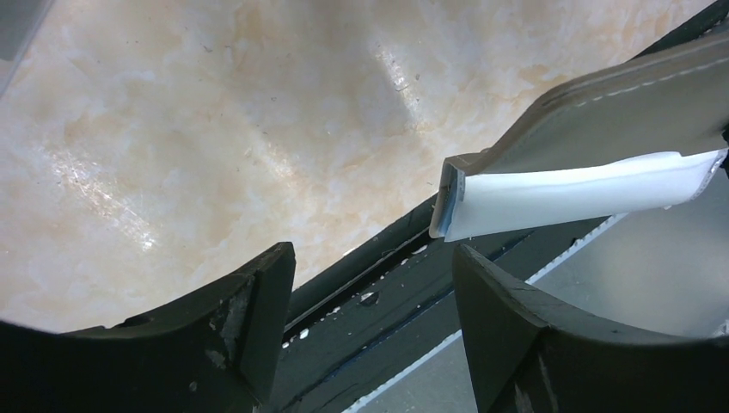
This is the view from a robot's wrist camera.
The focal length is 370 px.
Farther one, the surface at (427, 344) or the surface at (616, 292)?
=> the surface at (616, 292)
Measure how much further back the surface at (617, 197) is relative to the surface at (673, 107).
=> 0.062 m
Tell me the distance between the surface at (673, 107) and the surface at (616, 292).
=> 0.488 m
how far apart the surface at (353, 204) and the surface at (179, 382)
=> 0.231 m
From this vantage point, how far off is the surface at (222, 209)?
=> 0.257 m
Depth-wise, how much farther is the surface at (353, 204) than the surface at (179, 382)?
=> 0.228 m
Length of the straight line joining the surface at (222, 209) and the surface at (617, 197)?
=> 0.229 m
